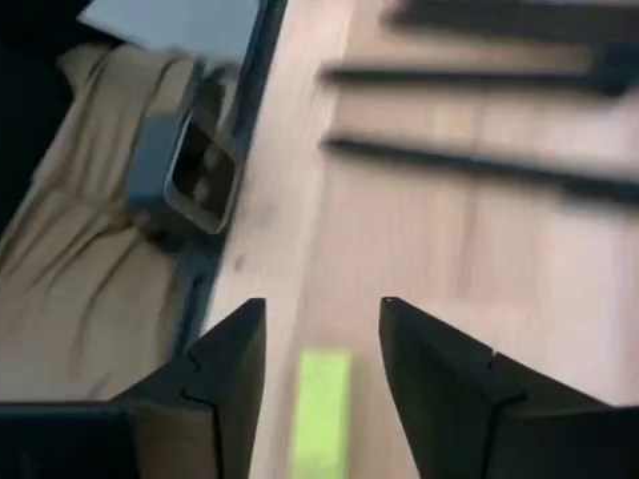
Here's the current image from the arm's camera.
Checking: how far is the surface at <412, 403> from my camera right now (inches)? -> 3.4 inches
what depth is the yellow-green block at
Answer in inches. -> 6.5 inches
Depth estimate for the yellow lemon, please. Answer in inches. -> I don't see the yellow lemon anywhere in the frame.
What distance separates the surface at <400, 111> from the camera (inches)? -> 8.2 inches
